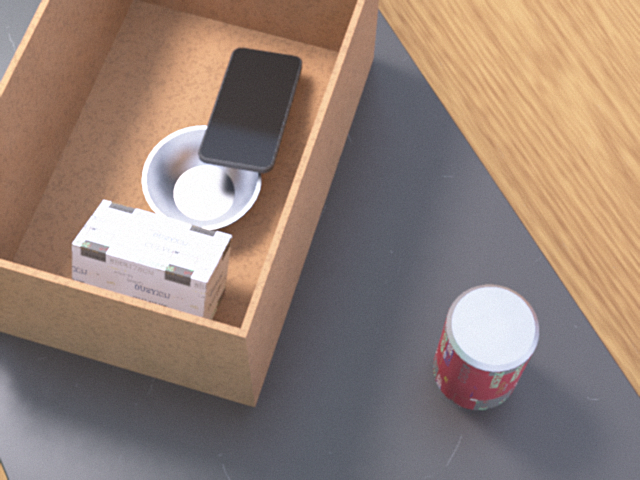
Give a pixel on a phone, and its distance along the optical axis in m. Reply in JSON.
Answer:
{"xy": [251, 110], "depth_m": 1.064}

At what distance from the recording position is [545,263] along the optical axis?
1046mm

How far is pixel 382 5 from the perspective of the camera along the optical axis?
1997 millimetres

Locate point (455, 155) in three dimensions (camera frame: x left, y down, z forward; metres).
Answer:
(-0.130, -0.081, 1.094)

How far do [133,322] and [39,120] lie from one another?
240 millimetres

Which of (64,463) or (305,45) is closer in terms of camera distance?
(64,463)

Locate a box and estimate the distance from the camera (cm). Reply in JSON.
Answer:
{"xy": [153, 259], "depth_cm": 94.6}

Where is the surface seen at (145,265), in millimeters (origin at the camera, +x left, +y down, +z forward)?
(144, 21, 940)

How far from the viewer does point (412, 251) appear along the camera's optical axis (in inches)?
41.32

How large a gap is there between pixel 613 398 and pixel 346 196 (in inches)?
11.96

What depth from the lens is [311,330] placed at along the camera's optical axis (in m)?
1.015

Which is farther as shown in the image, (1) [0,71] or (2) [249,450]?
(1) [0,71]

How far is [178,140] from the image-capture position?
1.063 meters

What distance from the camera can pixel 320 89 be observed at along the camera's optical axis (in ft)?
3.679

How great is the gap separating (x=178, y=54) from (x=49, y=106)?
16.6 cm

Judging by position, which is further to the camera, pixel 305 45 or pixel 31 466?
pixel 305 45

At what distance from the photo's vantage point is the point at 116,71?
1.128 m

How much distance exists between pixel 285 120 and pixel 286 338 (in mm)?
205

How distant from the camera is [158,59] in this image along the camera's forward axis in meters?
1.134
